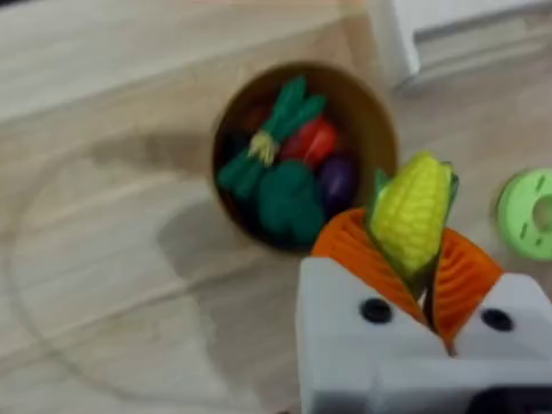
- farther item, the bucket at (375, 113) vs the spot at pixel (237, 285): spot at pixel (237, 285)
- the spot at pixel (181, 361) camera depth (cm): 37.7
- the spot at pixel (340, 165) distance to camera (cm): 34.5
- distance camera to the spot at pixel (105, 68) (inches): 14.7
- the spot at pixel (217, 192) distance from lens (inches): 11.4
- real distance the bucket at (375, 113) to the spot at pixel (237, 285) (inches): 7.7
